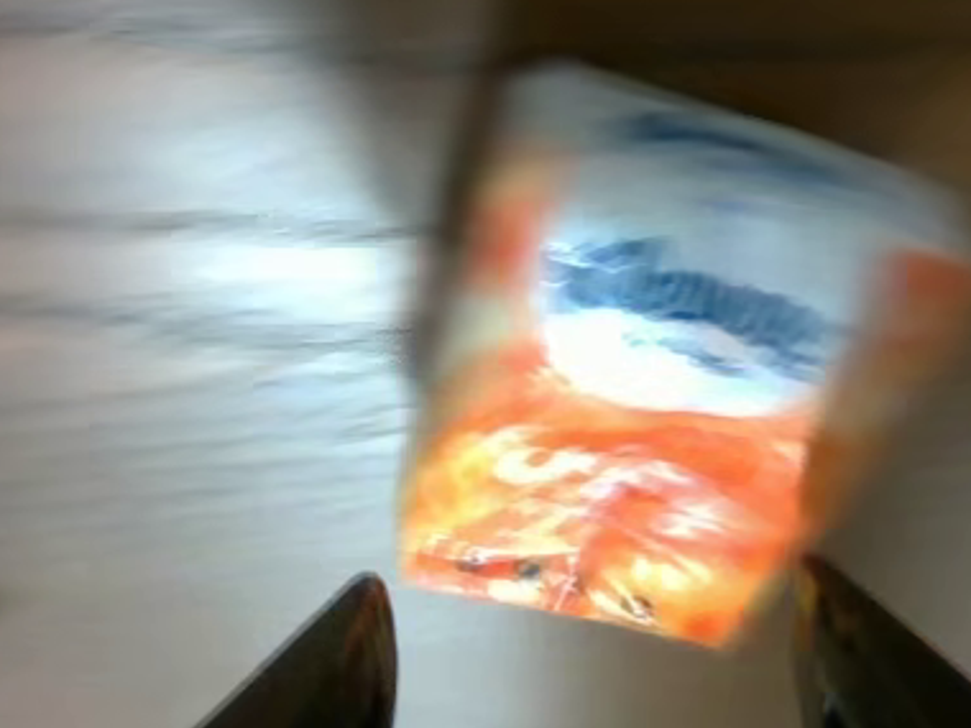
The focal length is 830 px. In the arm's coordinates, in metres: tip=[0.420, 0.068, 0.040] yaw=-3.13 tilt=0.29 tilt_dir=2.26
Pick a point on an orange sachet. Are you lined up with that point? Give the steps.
Orange sachet: at (719, 297)
Spot straight below the gripper: (552, 543)
Offset right in the image ≈ 0.017 m
Offset up in the image ≈ 0.036 m
Image right, in the arm's axes = (cos(yaw), sin(yaw)) = (cos(-3.13), sin(-3.13)) = (-1.000, -0.012)
Image up, in the arm's axes = (-sin(yaw), cos(yaw)) = (0.012, -1.000)
Move = offset right × image right + offset up × image up = 0.017 × (-1.000, -0.012) + 0.036 × (0.012, -1.000) = (-0.017, -0.036) m
Target = tip + move = (0.420, 0.068) + (-0.017, -0.036) = (0.403, 0.032) m
Distance to move = √((-0.017)² + (-0.036)²) = 0.040 m
Lined up (within 0.02 m)? 0.040 ≥ 0.02, so no
